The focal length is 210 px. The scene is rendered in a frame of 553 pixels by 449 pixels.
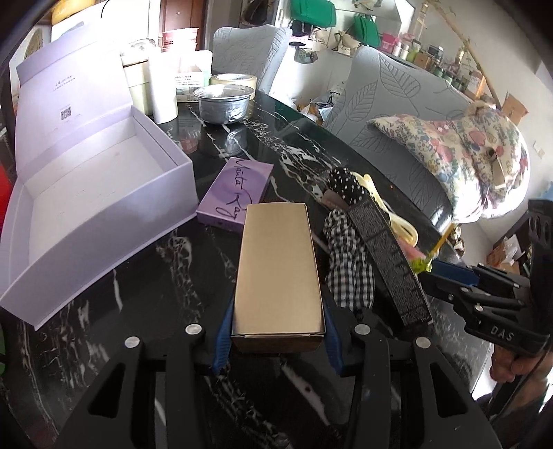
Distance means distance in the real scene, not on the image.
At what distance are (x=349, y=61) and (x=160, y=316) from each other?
2354mm

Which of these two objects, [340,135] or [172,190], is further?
[340,135]

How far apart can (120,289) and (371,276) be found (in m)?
0.200

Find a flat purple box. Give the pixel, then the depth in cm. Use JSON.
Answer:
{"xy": [235, 193], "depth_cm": 18.8}

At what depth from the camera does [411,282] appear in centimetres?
13.6

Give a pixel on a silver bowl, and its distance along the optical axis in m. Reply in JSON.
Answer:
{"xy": [223, 103], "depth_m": 0.258}

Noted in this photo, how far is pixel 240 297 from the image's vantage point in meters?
0.093

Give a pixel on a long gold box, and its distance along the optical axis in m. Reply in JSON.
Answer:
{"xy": [278, 262], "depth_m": 0.104}

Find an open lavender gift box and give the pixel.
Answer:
(86, 193)

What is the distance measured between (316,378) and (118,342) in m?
0.145

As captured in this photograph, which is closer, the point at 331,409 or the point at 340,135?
the point at 331,409

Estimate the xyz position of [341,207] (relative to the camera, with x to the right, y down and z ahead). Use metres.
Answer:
(0.064, -0.026, 0.200)

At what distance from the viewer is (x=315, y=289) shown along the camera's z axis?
9.5cm

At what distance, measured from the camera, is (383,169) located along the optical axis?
41.1cm

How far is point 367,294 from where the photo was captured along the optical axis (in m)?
0.144

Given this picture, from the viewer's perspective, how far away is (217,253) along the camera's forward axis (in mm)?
167

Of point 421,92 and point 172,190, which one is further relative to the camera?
point 421,92

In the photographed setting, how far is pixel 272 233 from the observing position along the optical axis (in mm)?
115

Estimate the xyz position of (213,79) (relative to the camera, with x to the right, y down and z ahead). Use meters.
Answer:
(-0.127, -0.318, 0.340)

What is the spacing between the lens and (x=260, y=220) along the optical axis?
12.2 centimetres

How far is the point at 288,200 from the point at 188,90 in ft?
1.134
